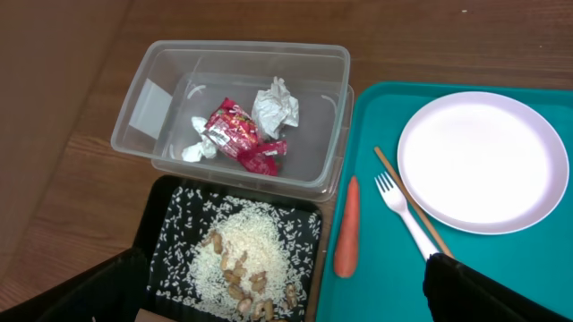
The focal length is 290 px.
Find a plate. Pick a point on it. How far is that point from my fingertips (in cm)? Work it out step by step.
Where the fingertips would meet: pixel (284, 264), depth: about 9.5 cm
Plate: pixel (484, 162), depth: about 37.0 cm
Ahead = object depth - fingertip depth = 37.0 - 9.5 = 27.5 cm
Right of the fingertips: about 25.4 cm
Down from the fingertips: about -3.3 cm
Distance = sqrt(ahead^2 + right^2 + down^2) = sqrt(27.5^2 + 25.4^2 + (-3.3)^2) = 37.6 cm
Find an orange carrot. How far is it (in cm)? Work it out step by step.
Position in the image: (346, 245)
Opposite edges: (343, 276), (358, 183)
Apparent span = sqrt((358 - 343)^2 + (276 - 183)^2) = 94 px
Physical span: about 12.1 cm
Depth = focal length * physical span / apparent span = 290 * 12.1 / 94 = 37.3 cm
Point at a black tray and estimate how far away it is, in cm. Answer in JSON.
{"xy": [170, 309], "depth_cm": 41.8}
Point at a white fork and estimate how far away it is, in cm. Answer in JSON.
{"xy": [392, 196], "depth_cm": 38.2}
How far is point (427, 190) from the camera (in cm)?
37.6
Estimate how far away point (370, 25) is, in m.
0.482
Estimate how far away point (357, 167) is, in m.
0.412
